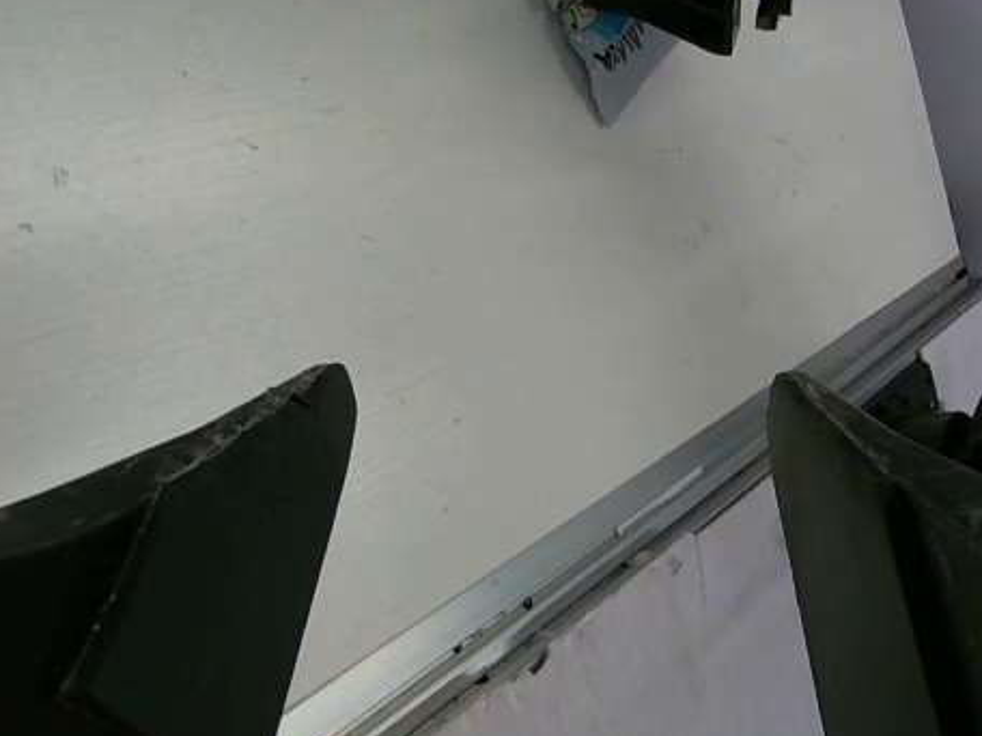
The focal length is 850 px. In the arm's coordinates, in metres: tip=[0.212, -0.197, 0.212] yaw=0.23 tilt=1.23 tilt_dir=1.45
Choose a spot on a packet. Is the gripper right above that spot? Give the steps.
Packet: pixel (608, 52)
Spot straight below the gripper: (172, 422)
Error right in the picture ≈ 0.189 m
Error up in the picture ≈ 0.196 m
Picture right, in the arm's axes = (cos(yaw), sin(yaw)) = (cos(0.23), sin(0.23)) = (0.974, 0.228)
Picture up, in the arm's axes = (-sin(yaw), cos(yaw)) = (-0.228, 0.974)
Move = error right × picture right + error up × picture up = 0.189 × (0.974, 0.228) + 0.196 × (-0.228, 0.974) = (0.139, 0.234) m
Target = tip + move = (0.212, -0.197) + (0.139, 0.234) = (0.351, 0.037) m
Distance to move = √(0.139² + 0.234²) = 0.272 m
Lined up (within 0.02 m)? 0.272 ≥ 0.02, so no
